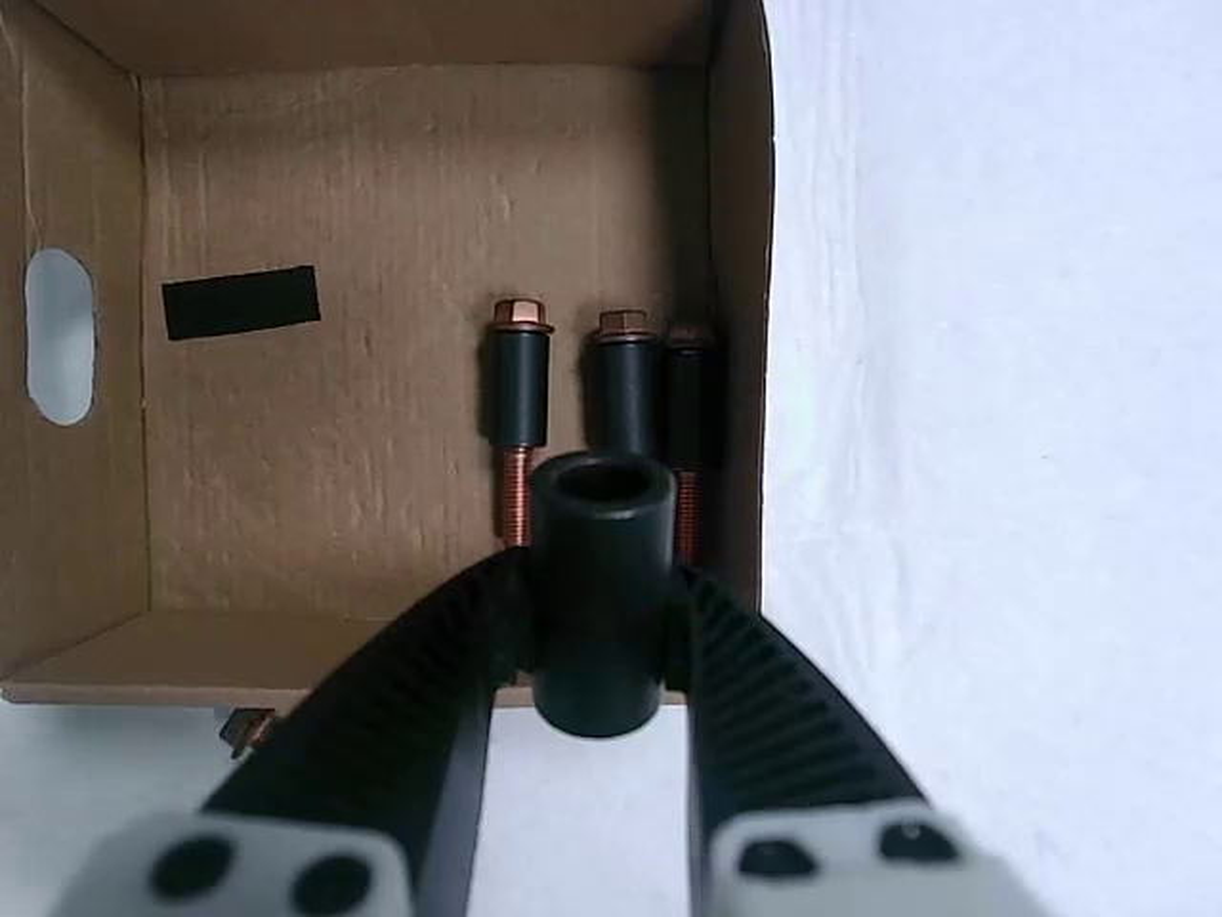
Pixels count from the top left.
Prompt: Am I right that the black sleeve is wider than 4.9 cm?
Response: no

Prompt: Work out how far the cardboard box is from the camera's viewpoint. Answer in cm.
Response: about 23.0 cm

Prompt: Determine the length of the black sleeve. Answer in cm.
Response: about 4.4 cm

